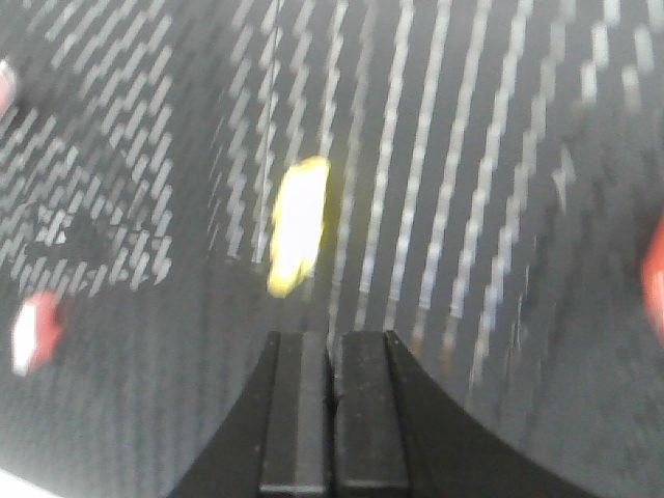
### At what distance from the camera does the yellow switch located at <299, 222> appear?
250 millimetres

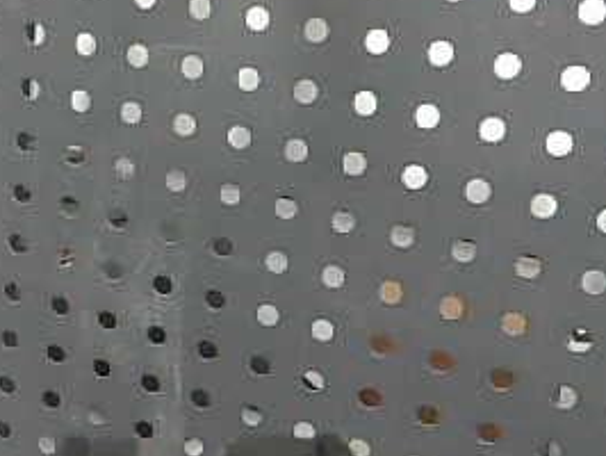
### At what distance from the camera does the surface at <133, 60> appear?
307 millimetres

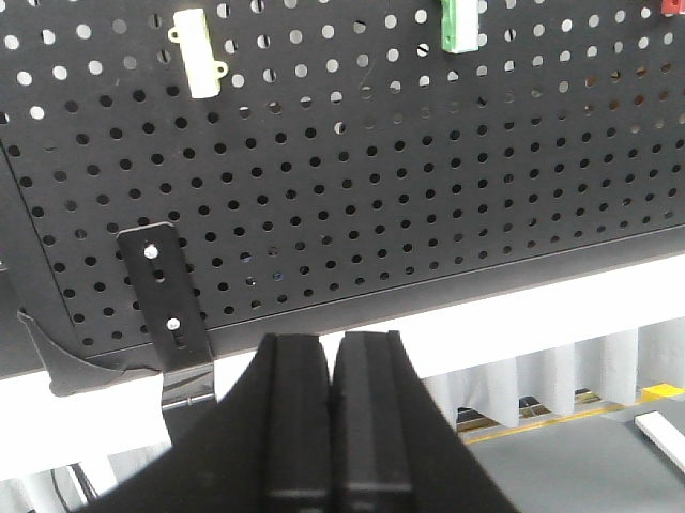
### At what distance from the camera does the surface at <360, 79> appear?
276 millimetres

